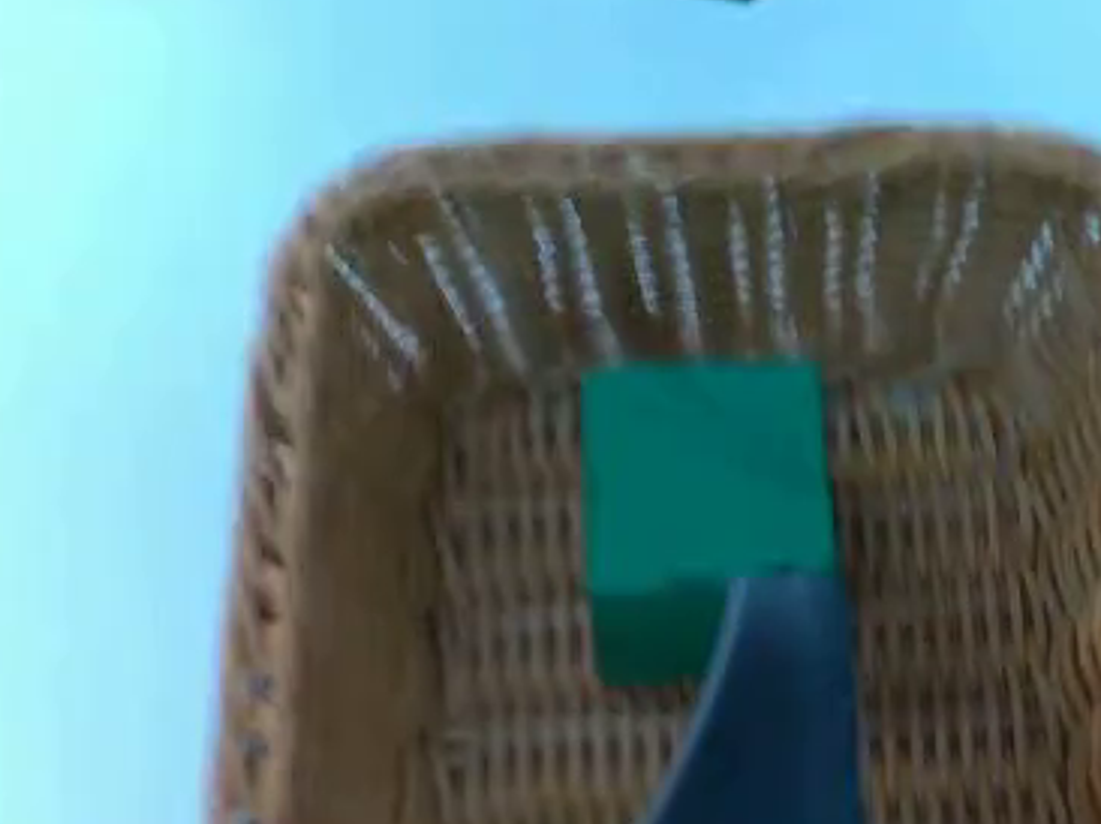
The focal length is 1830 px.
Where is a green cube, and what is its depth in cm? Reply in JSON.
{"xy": [708, 476], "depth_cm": 36.0}
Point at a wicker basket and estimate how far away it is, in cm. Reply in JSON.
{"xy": [1075, 687], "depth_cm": 38.3}
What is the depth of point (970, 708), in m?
0.389
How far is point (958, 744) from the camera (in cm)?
38.4
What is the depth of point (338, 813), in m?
0.347
